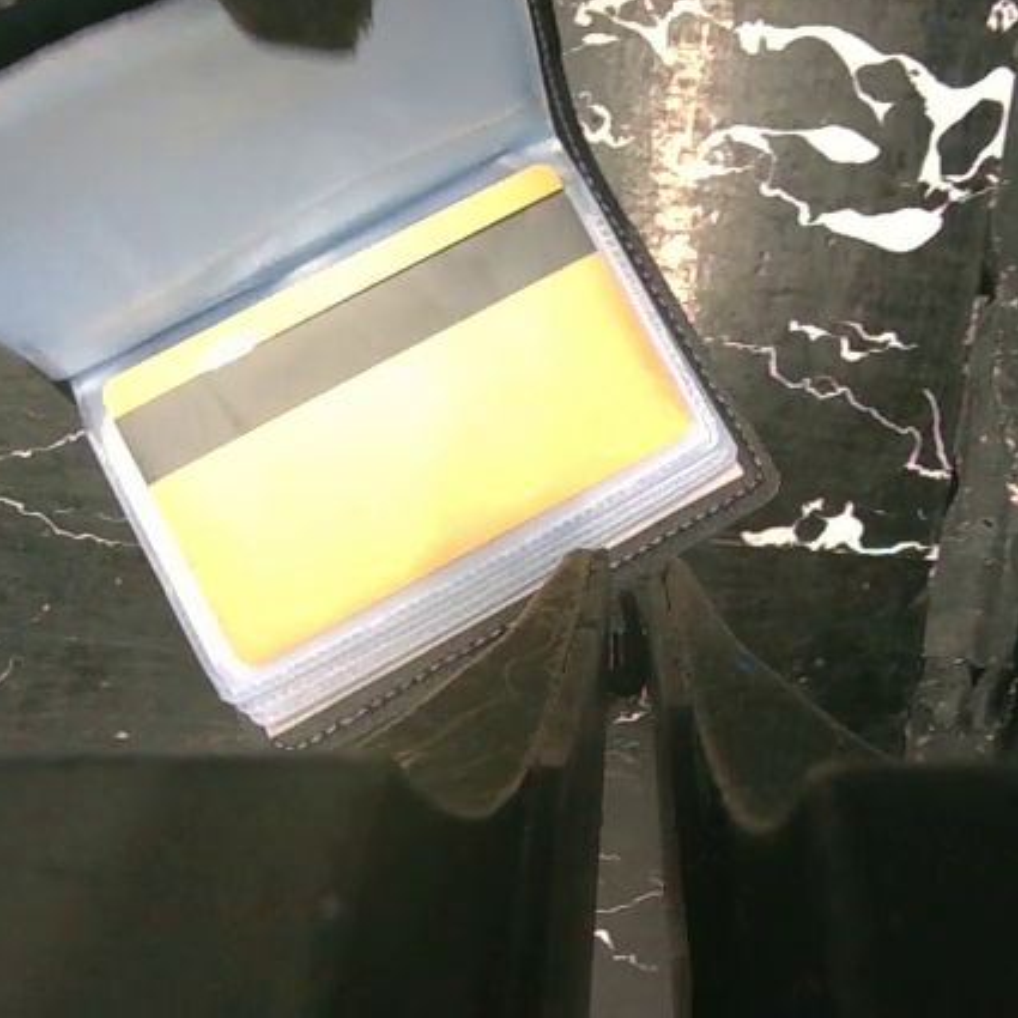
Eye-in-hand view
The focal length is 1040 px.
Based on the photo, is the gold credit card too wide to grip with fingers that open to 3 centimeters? Yes.
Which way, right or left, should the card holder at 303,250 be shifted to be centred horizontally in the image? Right.
